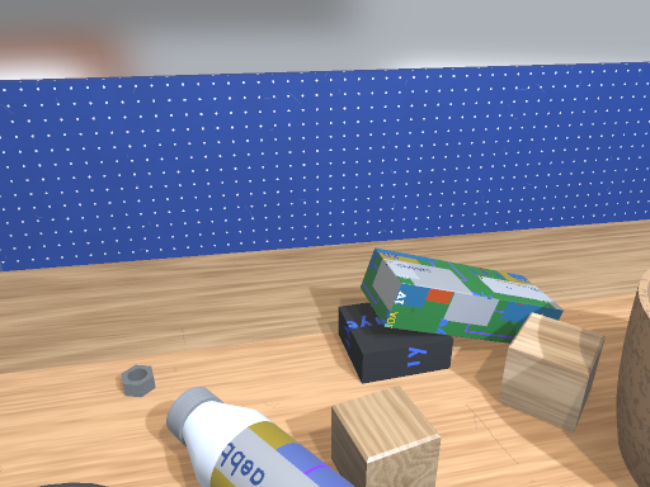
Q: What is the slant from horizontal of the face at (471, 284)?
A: 18°.
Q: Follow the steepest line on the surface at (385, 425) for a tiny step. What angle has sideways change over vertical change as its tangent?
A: 90°.
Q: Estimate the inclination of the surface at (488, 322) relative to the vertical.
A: 0°.
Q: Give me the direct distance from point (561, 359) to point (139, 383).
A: 259 mm.
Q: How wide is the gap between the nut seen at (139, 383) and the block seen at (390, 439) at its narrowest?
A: 130 mm.
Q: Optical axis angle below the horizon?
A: 26°.
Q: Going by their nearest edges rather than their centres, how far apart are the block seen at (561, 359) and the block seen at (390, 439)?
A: 75 mm.
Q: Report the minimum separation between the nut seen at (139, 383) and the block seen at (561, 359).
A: 223 mm.
